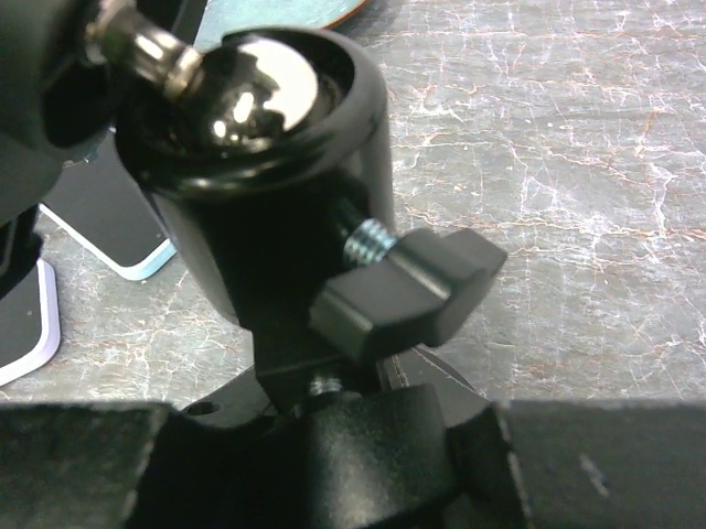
Operator: From this vantage point, how far off is point 621,220? (in cm)
Robot: Roughly 22.7 cm.
Operator: From this vantage point, how far off is point 344,243? (in cm)
Robot: Roughly 7.3 cm.
Operator: From this vantage point, how far off is point 602,278? (in cm)
Robot: Roughly 21.2 cm.
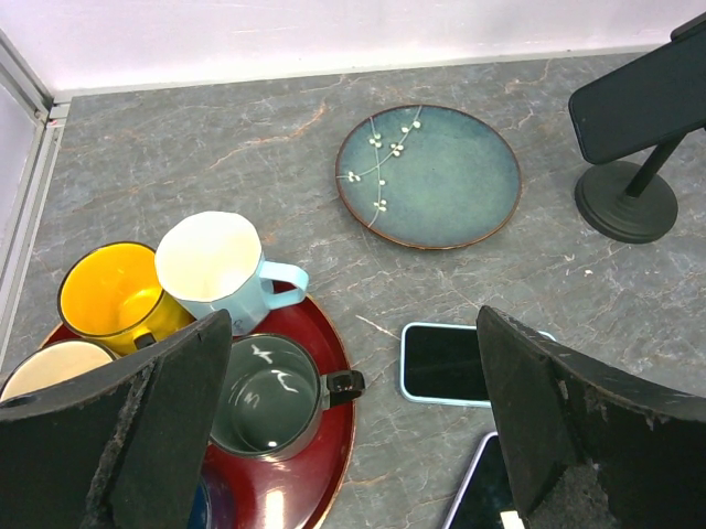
Operator: From this vantage point, how far off is point 474,438? (in cm)
Robot: Roughly 38.4 cm.
Operator: From this vantage point, how far off is point 280,454? (in cm)
Robot: Roughly 32.0 cm.
Operator: From this vantage point, how far off is point 167,427? (in cm)
Robot: Roughly 10.0 cm.
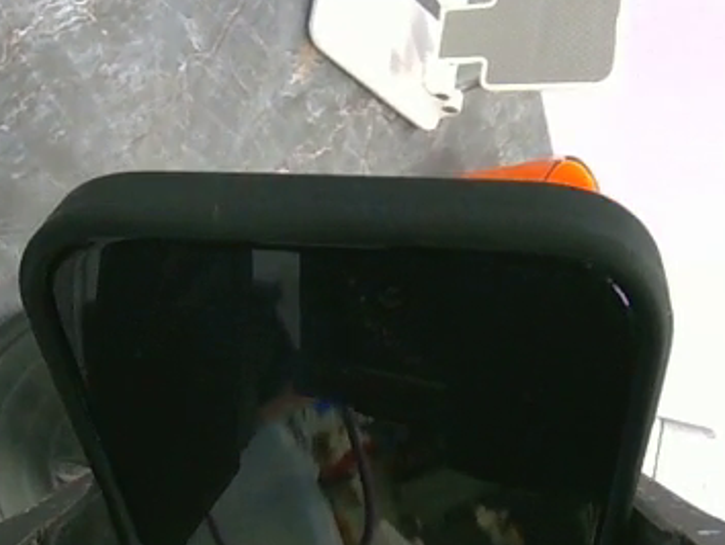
Operator: From this vantage point, how far off is point 443,425? (in cm)
Robot: Roughly 10.0 cm.
Operator: From this vantage point, how far off is point 637,474? (in cm)
Robot: Roughly 9.9 cm.
Operator: From this vantage point, how far off is point 721,31? (in cm)
Robot: Roughly 56.0 cm.
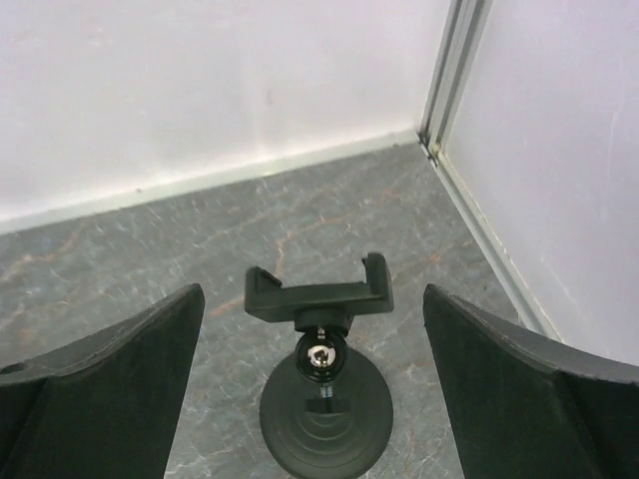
Operator: From this vantage point, how far off is point 72,404? (in cm)
Robot: Roughly 7.1 cm.
Operator: From this vantage point, how far off is point 121,55? (in cm)
Robot: Roughly 36.0 cm.
Operator: From this vantage point, how far off is point 168,197? (in cm)
Robot: Roughly 47.2 cm.
